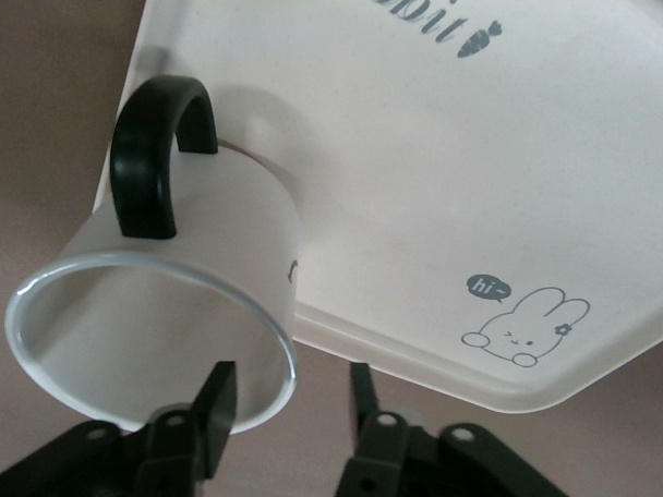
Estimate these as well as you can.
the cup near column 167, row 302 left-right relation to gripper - left
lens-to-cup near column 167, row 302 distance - 20.5 cm
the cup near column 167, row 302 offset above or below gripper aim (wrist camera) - 2.8 cm up
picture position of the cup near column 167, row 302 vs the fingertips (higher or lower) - higher
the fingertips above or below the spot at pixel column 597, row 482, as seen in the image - above
